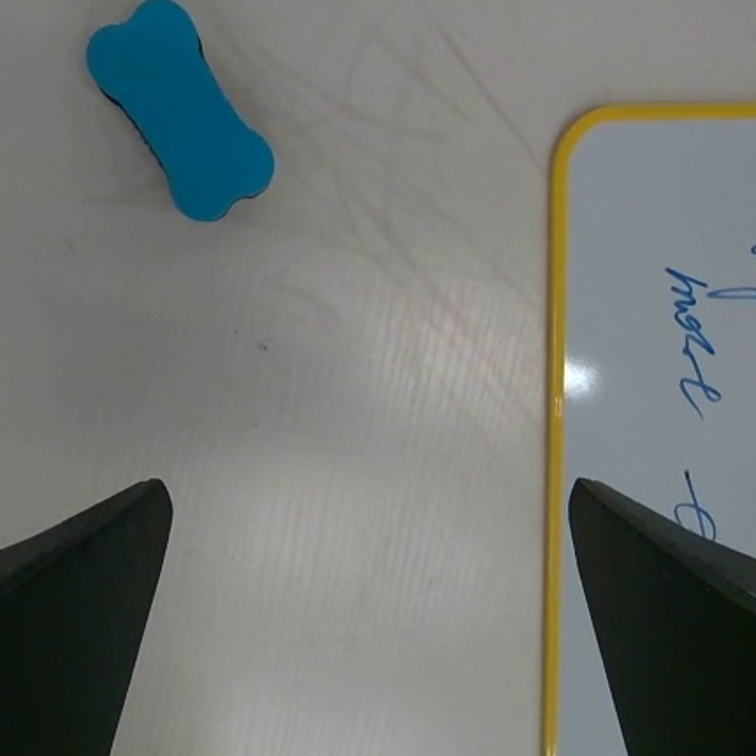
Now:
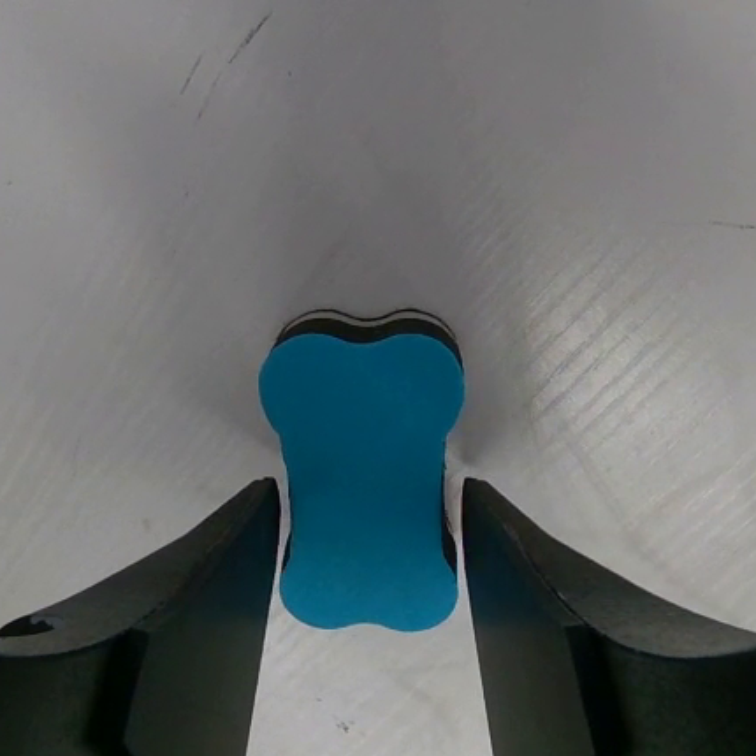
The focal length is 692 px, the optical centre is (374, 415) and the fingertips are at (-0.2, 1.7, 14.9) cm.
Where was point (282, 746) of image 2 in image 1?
[233, 385]
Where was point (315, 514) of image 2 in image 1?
[167, 143]
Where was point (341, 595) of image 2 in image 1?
[213, 185]
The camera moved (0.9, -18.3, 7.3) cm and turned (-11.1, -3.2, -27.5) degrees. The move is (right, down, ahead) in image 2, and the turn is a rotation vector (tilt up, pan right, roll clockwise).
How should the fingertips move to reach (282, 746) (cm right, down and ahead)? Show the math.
Same point in image 1: (233, 385)
Lens distortion: small
With the camera's turn undone = (233, 385) rotated by (11.1, 3.2, 27.5) degrees = (330, 199)
Shift in y = 199 - 746 = -547 px
Pixels from centre = 199 - 415 = -216 px
Depth = (focal length * move down - pixels from centre * move ahead) / shift = (692 * (-18.3) - (-216) * 7.3) / (-547) = (-12663.6 - (-1576.8)) / (-547) = -11086.8 / (-547) = 20.3 cm
Right of the camera = (x - centre x) * depth / focal length = (282 - 374) * 20.3 / 692 = -2.7 cm
Down from the camera = (y - centre y) * depth / focal length = (746 - 415) * 20.3 / 692 = 9.7 cm
From the fingertips = (right, down, depth) - fingertips = (-2.7, 9.7, 20.3) - (-0.2, 1.7, 14.9) = (-2.5, 8.0, 5.4) cm
Between the fingers? no
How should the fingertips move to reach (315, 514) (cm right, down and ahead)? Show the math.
Same point in image 1: (167, 143)
Lens distortion: small
With the camera's turn undone = (167, 143) rotated by (11.1, 3.2, 27.5) degrees = (383, -84)
Shift in y = -84 - 514 = -598 px
Pixels from centre = -84 - 415 = -499 px
Depth = (focal length * move down - pixels from centre * move ahead) / shift = (692 * (-18.3) - (-499) * 7.3) / (-598) = (-12663.6 - (-3642.7)) / (-598) = -9020.9 / (-598) = 15.1 cm
Right of the camera = (x - centre x) * depth / focal length = (315 - 374) * 15.1 / 692 = -1.3 cm
Down from the camera = (y - centre y) * depth / focal length = (514 - 415) * 15.1 / 692 = 2.2 cm
From the fingertips = (right, down, depth) - fingertips = (-1.3, 2.2, 15.1) - (-0.2, 1.7, 14.9) = (-1.1, 0.5, 0.2) cm
Between the fingers? yes
